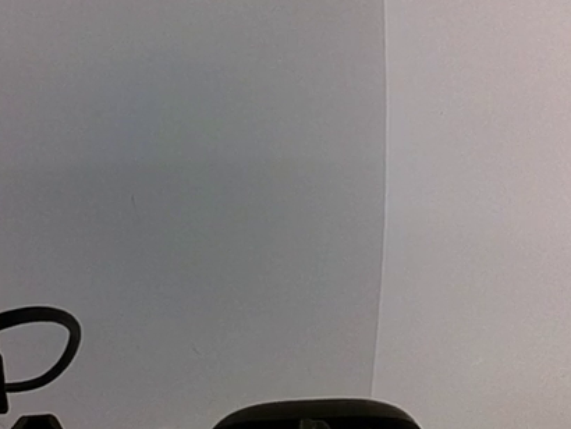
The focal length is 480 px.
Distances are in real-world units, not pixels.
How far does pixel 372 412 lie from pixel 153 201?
407 millimetres

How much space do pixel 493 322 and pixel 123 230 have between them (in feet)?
1.601

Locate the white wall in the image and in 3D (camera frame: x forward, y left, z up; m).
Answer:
[151,81], at (0.458, 0.134, 0.135)

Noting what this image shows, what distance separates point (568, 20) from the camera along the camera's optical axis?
0.486 metres

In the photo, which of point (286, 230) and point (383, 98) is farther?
point (383, 98)

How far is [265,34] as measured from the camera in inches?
21.57

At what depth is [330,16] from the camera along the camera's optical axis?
2.031ft

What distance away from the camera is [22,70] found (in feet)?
1.216

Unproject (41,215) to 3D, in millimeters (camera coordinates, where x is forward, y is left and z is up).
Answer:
(398, 222, -1)

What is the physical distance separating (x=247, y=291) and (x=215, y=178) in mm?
143

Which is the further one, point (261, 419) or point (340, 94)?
point (340, 94)

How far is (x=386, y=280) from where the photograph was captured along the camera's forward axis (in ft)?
2.435

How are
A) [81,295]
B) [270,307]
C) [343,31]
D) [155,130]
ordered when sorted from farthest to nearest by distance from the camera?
[343,31]
[270,307]
[155,130]
[81,295]

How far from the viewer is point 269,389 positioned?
2.005ft

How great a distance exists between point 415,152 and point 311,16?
24.7cm

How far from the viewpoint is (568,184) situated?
1.692 feet

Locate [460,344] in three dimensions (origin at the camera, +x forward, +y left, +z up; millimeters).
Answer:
(644, -253, -186)

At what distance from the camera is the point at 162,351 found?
1.635ft

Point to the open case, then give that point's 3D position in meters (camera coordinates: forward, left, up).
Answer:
[270,421], at (0.104, 0.003, -0.048)
